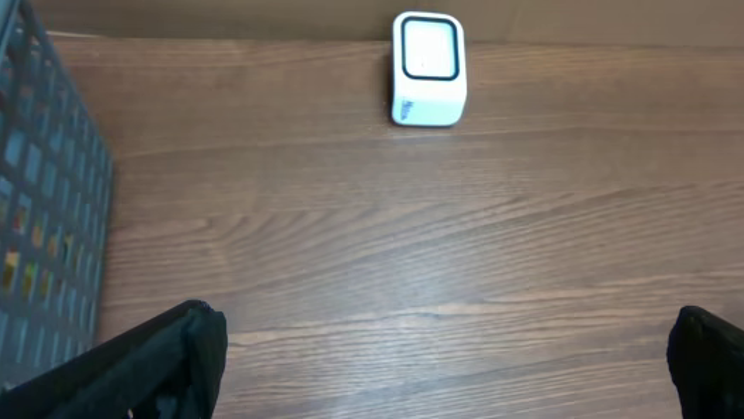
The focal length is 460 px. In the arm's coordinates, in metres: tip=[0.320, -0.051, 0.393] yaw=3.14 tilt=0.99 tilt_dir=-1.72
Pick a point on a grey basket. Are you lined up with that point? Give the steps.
Grey basket: pixel (47, 152)
Where the gripper would land, going straight down: (344, 403)
Offset right in the image ~ -0.231 m
Offset up in the image ~ 0.146 m
Image right, in the arm's axes = (cos(yaw), sin(yaw)) = (cos(3.14), sin(3.14)) = (-1.000, 0.002)
Image up, in the arm's axes = (-sin(yaw), cos(yaw)) = (-0.002, -1.000)
Move = offset right * image right + offset up * image up = -0.231 * (-1.000, 0.002) + 0.146 * (-0.002, -1.000) = (0.231, -0.146) m
New position = tip + move = (0.320, -0.051) + (0.231, -0.146) = (0.551, -0.197) m
Length of the move = sqrt(0.231**2 + (-0.146)**2) = 0.273 m
Lined up (within 0.02 m)? 0.273 >= 0.02, so no
